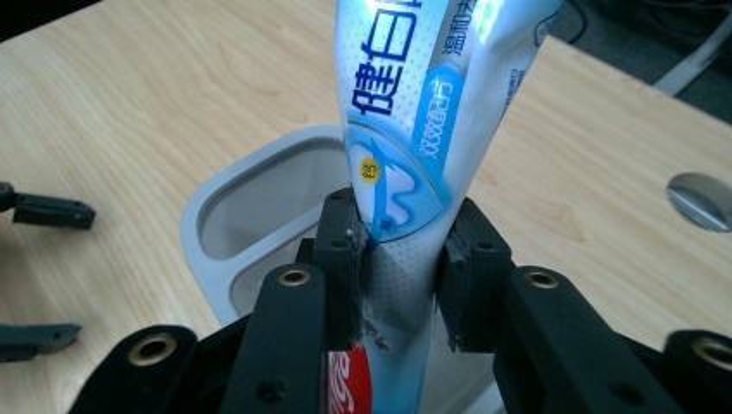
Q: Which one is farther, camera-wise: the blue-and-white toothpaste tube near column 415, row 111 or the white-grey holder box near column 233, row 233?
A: The white-grey holder box, it's more distant.
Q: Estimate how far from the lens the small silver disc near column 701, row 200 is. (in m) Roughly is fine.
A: The camera is 0.27 m from the small silver disc near column 701, row 200.
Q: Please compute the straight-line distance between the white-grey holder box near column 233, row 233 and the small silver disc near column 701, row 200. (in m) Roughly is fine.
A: About 0.32 m apart.
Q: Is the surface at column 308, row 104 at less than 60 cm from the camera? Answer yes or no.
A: yes
